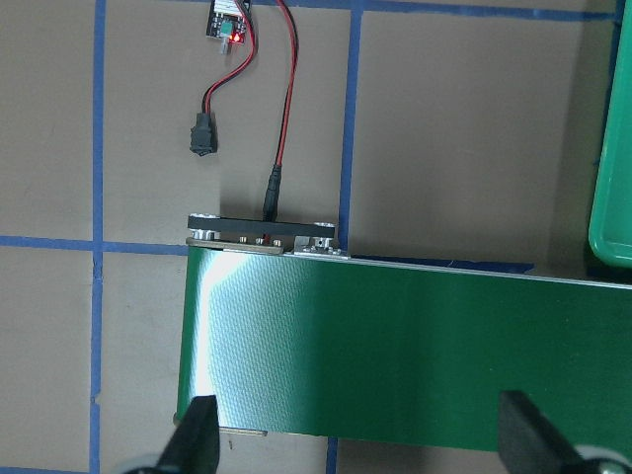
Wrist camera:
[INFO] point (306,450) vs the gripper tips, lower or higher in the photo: Lower.
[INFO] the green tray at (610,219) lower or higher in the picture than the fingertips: Higher.
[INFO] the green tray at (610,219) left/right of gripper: Right.
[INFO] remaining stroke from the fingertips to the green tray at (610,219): 11.1 inches.
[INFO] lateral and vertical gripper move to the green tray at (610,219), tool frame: Right by 10.3 inches, up by 1.7 inches.
